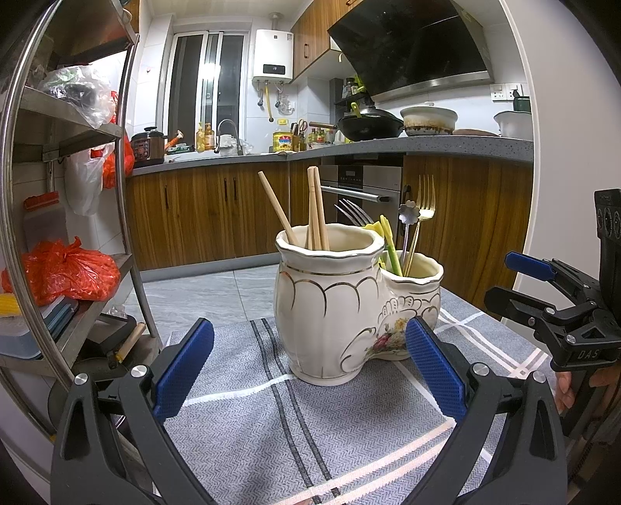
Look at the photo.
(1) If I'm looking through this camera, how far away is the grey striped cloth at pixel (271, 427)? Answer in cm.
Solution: 15.2
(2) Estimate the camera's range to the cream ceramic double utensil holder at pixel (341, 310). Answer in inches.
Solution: 6.3
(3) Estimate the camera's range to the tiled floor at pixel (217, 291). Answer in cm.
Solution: 137.8
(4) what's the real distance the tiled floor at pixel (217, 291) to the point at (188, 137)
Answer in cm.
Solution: 143.1
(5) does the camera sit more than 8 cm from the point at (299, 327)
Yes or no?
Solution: yes
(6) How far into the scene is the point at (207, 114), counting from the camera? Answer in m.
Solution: 1.762
